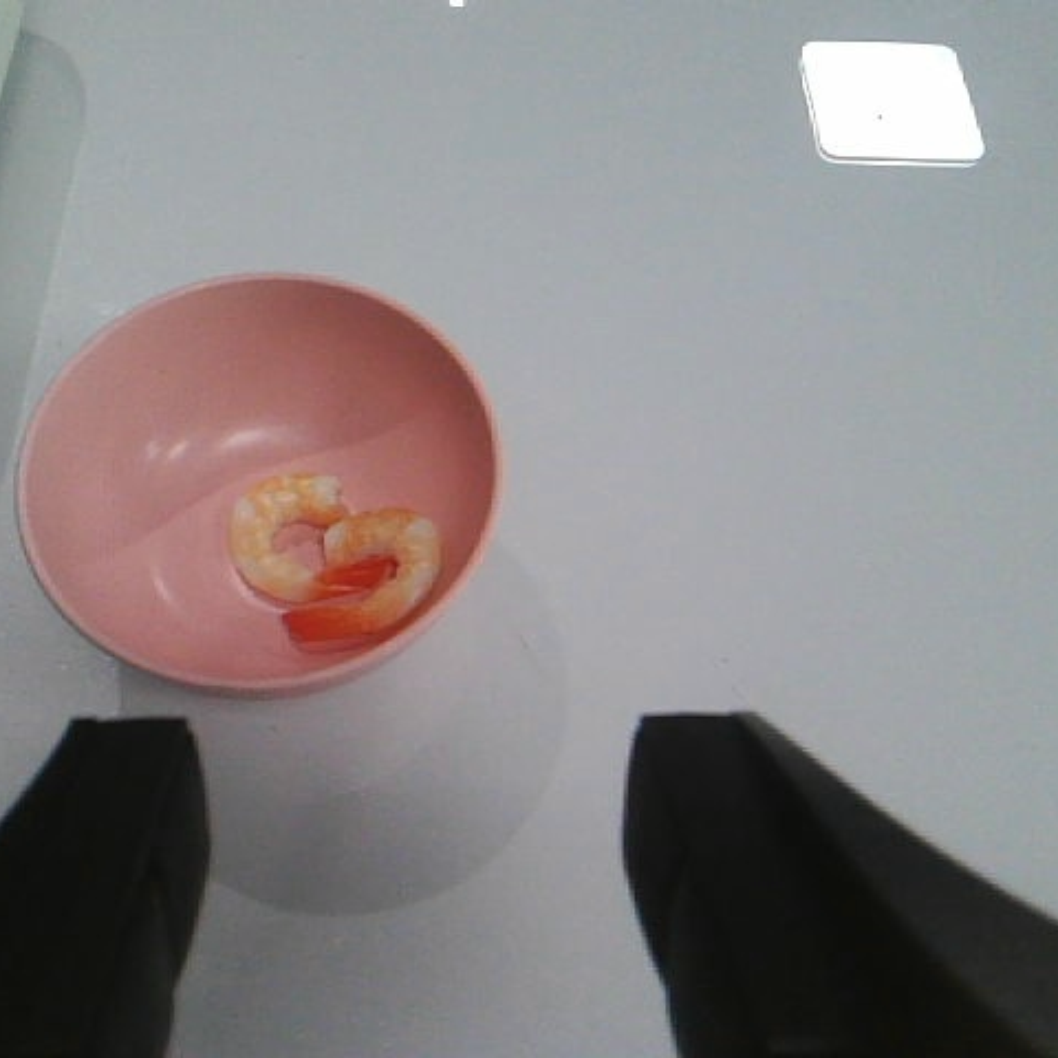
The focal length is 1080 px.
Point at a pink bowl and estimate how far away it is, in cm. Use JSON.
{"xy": [236, 380], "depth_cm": 35.1}
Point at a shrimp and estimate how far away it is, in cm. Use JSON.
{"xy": [393, 541], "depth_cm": 33.5}
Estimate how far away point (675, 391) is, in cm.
39.0
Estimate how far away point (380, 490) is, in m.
0.352
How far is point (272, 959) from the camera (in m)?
0.299
